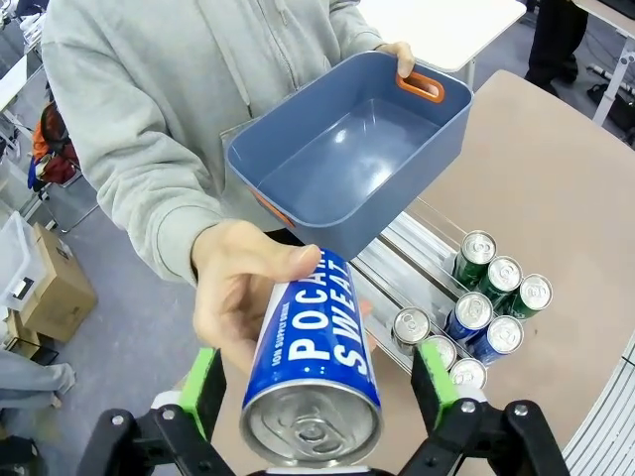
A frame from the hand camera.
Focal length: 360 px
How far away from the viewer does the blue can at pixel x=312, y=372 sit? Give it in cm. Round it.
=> 11
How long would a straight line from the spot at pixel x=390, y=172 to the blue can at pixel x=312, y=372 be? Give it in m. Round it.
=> 0.40
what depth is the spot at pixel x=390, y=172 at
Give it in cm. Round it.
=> 47
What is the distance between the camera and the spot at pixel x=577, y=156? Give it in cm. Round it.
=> 65
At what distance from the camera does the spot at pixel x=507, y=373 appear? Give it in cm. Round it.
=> 51
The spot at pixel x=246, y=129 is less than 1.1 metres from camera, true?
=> yes
